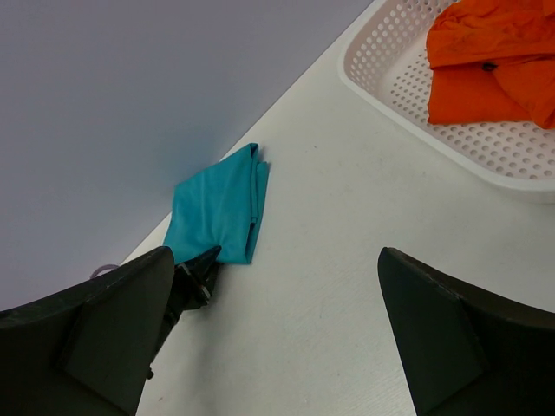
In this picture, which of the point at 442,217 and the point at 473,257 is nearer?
the point at 473,257

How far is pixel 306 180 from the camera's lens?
1.745 feet

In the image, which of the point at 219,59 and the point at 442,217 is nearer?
the point at 442,217

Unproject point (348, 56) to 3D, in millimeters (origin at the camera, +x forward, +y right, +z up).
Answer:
(468, 100, 207)

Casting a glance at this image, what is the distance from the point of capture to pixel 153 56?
0.532 meters

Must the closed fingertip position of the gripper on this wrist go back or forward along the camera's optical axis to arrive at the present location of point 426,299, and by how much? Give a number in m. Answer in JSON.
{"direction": "back", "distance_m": 0.050}

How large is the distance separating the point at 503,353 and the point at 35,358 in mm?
92

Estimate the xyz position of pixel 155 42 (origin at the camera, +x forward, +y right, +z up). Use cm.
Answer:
(52.0, -18.4, 25.2)

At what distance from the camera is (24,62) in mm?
473

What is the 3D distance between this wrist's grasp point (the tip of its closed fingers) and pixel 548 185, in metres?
0.239

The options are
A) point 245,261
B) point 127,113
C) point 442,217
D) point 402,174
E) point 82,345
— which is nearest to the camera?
point 82,345

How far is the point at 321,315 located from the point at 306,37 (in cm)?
47.7

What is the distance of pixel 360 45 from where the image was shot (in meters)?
0.474

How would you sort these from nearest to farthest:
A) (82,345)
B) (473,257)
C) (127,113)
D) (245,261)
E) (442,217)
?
1. (82,345)
2. (473,257)
3. (442,217)
4. (245,261)
5. (127,113)

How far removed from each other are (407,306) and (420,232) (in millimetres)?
301

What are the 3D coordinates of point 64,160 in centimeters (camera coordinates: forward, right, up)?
(58.8, -36.7, 8.0)

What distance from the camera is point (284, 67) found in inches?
24.86

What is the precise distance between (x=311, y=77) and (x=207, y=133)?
0.730ft

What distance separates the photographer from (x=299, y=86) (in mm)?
638

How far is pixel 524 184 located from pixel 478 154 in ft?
0.400

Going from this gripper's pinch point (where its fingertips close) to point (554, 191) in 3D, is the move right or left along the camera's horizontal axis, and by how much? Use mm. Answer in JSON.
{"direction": "right", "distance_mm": 214}

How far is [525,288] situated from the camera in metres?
0.309

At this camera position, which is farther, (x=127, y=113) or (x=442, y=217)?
(x=127, y=113)

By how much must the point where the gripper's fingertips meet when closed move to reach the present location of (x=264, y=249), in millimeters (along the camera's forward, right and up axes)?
(383, -15, -47)

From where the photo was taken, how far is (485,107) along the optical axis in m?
0.375

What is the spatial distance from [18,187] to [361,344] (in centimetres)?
61.1

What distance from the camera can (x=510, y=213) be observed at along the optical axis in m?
0.340
